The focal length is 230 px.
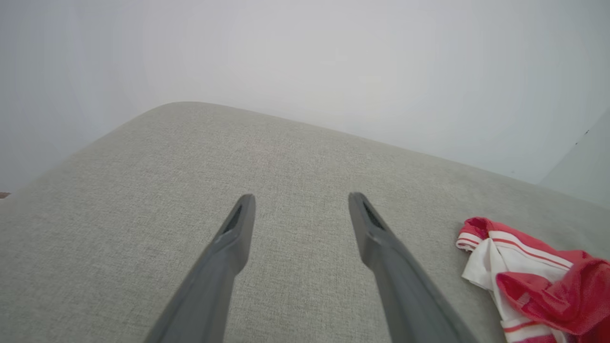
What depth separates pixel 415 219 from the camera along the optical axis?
0.26 meters

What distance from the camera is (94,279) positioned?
165mm

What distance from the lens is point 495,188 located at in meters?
0.34

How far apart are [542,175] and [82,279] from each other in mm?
1056

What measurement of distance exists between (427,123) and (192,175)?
59.6 centimetres

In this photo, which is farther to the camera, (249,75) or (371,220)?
(249,75)

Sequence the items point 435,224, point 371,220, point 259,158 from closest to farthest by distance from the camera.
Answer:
point 371,220
point 435,224
point 259,158

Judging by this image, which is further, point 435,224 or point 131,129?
point 131,129

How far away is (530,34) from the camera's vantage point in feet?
1.61

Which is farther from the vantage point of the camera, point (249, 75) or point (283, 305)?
point (249, 75)

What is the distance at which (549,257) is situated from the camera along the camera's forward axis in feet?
0.73

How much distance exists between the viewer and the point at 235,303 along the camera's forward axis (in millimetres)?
173

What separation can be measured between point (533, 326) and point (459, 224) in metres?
0.11

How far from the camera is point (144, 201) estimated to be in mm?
228

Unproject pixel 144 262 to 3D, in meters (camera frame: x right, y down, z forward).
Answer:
(-0.129, 0.079, 0.182)

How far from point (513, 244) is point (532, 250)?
24mm

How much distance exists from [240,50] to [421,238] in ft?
1.77

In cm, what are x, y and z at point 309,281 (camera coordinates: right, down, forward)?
(0.4, 10.0, 19.5)

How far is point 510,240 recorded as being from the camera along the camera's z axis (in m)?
0.23

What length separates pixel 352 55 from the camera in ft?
1.78

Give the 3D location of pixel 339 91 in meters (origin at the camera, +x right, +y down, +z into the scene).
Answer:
(0.087, -0.184, 0.589)

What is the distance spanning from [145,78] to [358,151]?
597mm

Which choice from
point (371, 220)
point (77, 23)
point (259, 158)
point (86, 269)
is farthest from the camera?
point (77, 23)
